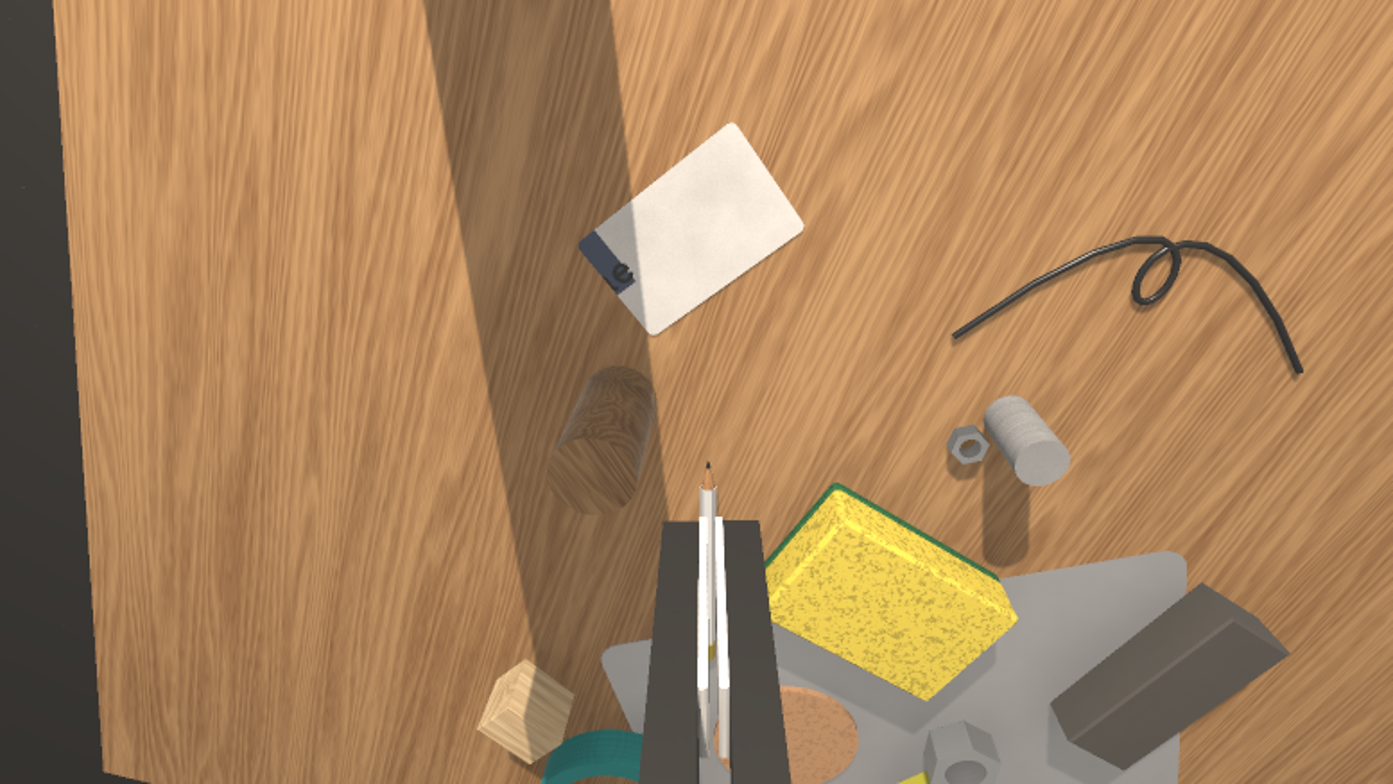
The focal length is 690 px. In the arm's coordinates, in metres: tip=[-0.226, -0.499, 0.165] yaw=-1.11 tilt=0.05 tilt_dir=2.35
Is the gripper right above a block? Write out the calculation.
Block: pixel (527, 713)
Going straight down, the gripper lands at: (732, 213)
Gap right in the image ≈ -0.115 m
Gap up in the image ≈ -0.275 m
Image right, in the arm's axes = (cos(yaw), sin(yaw)) = (cos(-1.11), sin(-1.11)) = (0.445, -0.896)
Image up, in the arm's axes = (-sin(yaw), cos(yaw)) = (0.896, 0.445)
Move = gap right × image right + gap up × image up = -0.115 × (0.445, -0.896) + (-0.275) × (0.896, 0.445) = (-0.298, -0.019) m
Target = tip + move = (-0.226, -0.499) + (-0.298, -0.019) = (-0.524, -0.518) m
Length of the move = √((-0.298)² + (-0.019)²) = 0.299 m
Lined up (within 0.02 m)? 0.299 ≥ 0.02, so no
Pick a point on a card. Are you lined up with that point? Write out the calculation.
Card: pixel (692, 230)
Going straight down, the gripper lands at: (732, 213)
Gap right in the image ≈ -0.018 m
Gap up in the image ≈ -0.007 m
Image right, in the arm's axes = (cos(yaw), sin(yaw)) = (cos(-1.11), sin(-1.11)) = (0.445, -0.896)
Image up, in the arm's axes = (-sin(yaw), cos(yaw)) = (0.896, 0.445)
Move = gap right × image right + gap up × image up = -0.018 × (0.445, -0.896) + (-0.007) × (0.896, 0.445) = (-0.014, 0.013) m
Target = tip + move = (-0.226, -0.499) + (-0.014, 0.013) = (-0.240, -0.486) m
Length of the move = √((-0.014)² + 0.013²) = 0.019 m
Lined up (within 0.02 m)? 0.019 < 0.02, so yes
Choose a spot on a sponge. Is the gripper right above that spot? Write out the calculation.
Sponge: pixel (884, 594)
Going straight down, the gripper lands at: (732, 213)
Gap right in the image ≈ 0.077 m
Gap up in the image ≈ -0.179 m
Image right, in the arm's axes = (cos(yaw), sin(yaw)) = (cos(-1.11), sin(-1.11)) = (0.445, -0.896)
Image up, in the arm's axes = (-sin(yaw), cos(yaw)) = (0.896, 0.445)
Move = gap right × image right + gap up × image up = 0.077 × (0.445, -0.896) + (-0.179) × (0.896, 0.445) = (-0.126, -0.149) m
Target = tip + move = (-0.226, -0.499) + (-0.126, -0.149) = (-0.352, -0.648) m
Length of the move = √((-0.126)² + (-0.149)²) = 0.195 m
Lined up (within 0.02 m)? 0.195 ≥ 0.02, so no
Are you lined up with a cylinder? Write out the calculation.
Cylinder: pixel (605, 442)
Going straight down, the gripper lands at: (732, 213)
Gap right in the image ≈ -0.049 m
Gap up in the image ≈ -0.074 m
Image right, in the arm's axes = (cos(yaw), sin(yaw)) = (cos(-1.11), sin(-1.11)) = (0.445, -0.896)
Image up, in the arm's axes = (-sin(yaw), cos(yaw)) = (0.896, 0.445)
Move = gap right × image right + gap up × image up = -0.049 × (0.445, -0.896) + (-0.074) × (0.896, 0.445) = (-0.088, 0.011) m
Target = tip + move = (-0.226, -0.499) + (-0.088, 0.011) = (-0.314, -0.488) m
Length of the move = √((-0.088)² + 0.011²) = 0.089 m
Lined up (within 0.02 m)? 0.089 ≥ 0.02, so no
